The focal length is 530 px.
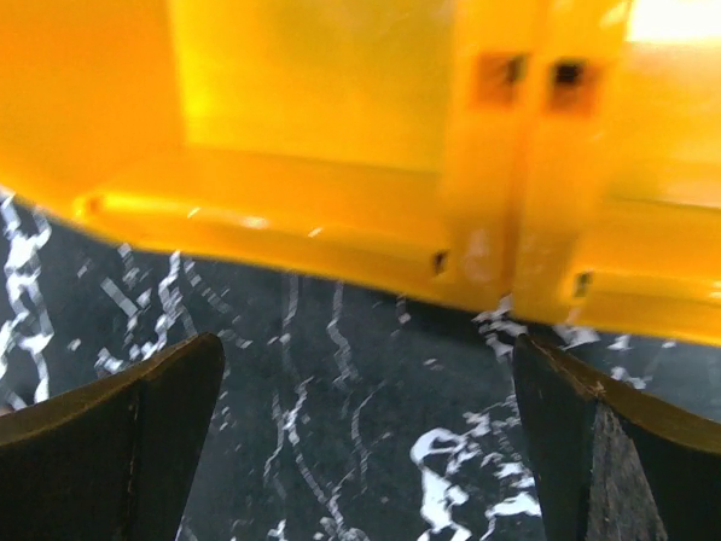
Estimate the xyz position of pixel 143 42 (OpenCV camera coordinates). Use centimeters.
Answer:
(-6.0, -6.3, 14.9)

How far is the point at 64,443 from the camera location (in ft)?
0.260

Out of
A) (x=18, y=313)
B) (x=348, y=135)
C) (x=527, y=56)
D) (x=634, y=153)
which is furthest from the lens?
(x=18, y=313)

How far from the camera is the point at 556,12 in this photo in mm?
60

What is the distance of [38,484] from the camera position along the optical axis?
73 millimetres

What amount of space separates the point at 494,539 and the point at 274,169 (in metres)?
0.160

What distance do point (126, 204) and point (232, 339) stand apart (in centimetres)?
8.0

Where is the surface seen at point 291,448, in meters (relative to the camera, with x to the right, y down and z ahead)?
(-0.028, 0.073, 0.215)

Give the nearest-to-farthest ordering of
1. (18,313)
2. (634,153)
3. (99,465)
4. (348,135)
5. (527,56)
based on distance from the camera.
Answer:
(527,56)
(99,465)
(634,153)
(348,135)
(18,313)

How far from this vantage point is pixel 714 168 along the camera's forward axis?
12.3 centimetres

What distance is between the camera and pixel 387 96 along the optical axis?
0.474 ft

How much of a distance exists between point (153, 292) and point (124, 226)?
70mm

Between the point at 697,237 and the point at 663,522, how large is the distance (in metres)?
0.072

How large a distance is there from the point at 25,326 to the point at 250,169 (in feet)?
0.522

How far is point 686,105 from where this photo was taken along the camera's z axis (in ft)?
0.394

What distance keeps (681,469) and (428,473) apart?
5.69 inches

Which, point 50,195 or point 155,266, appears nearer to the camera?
point 50,195

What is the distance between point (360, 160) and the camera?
154 mm

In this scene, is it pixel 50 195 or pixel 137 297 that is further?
pixel 137 297

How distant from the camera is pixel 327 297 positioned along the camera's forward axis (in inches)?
7.12

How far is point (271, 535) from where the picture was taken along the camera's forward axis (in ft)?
0.796

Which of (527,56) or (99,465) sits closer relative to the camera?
(527,56)

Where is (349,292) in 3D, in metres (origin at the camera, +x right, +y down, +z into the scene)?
(-0.003, 0.008, 0.177)
